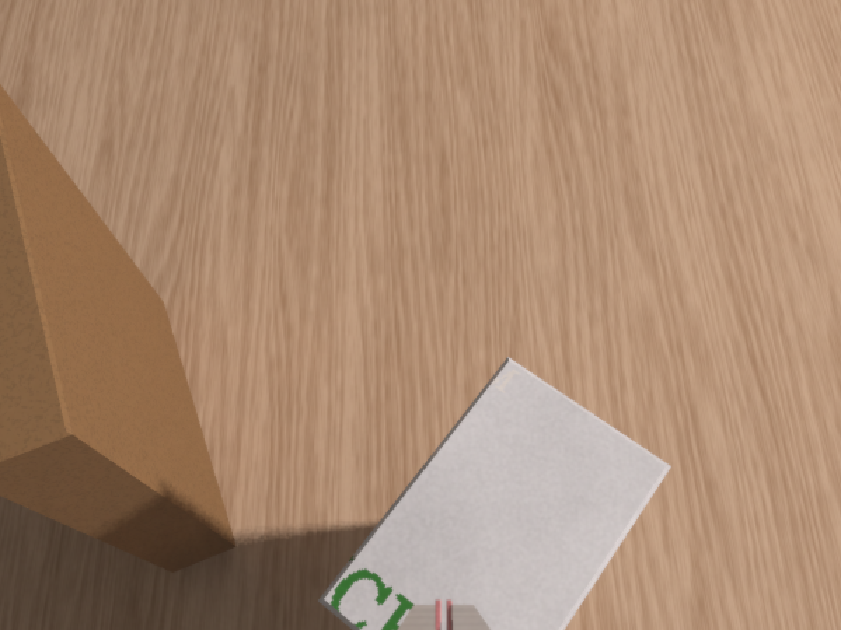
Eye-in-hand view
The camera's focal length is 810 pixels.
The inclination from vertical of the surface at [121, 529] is 0 deg.
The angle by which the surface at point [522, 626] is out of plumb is 90 deg.
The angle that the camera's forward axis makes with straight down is 26 deg.
